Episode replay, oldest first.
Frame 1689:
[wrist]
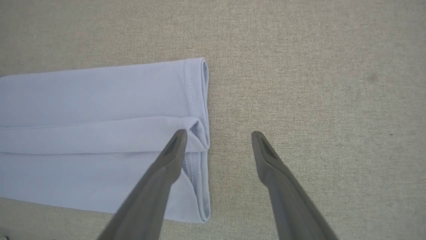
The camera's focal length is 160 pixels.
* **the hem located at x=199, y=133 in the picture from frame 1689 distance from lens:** 14.7 cm
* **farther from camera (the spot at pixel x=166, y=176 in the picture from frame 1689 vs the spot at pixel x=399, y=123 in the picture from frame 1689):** the spot at pixel x=399, y=123 in the picture from frame 1689
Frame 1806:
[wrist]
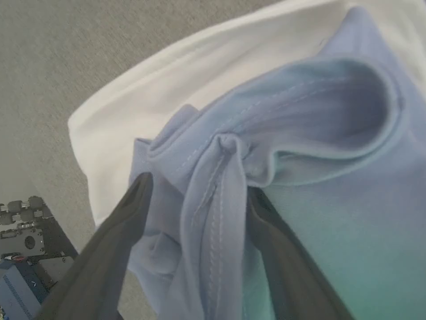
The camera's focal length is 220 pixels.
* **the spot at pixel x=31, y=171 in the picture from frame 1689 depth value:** 17.7 cm
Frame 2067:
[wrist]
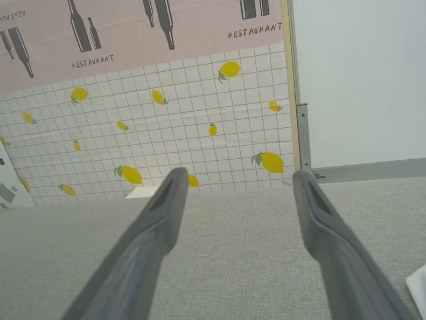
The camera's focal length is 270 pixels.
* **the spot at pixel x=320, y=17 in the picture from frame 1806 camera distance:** 11.6 cm
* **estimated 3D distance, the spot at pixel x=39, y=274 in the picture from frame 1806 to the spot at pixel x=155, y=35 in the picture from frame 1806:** 50.2 cm
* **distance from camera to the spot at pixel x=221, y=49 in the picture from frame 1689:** 17.0 cm
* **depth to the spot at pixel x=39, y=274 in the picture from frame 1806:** 38.7 cm
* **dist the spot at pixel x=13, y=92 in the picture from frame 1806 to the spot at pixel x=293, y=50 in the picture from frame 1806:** 20.1 cm
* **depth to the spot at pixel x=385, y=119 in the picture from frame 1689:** 15.2 cm
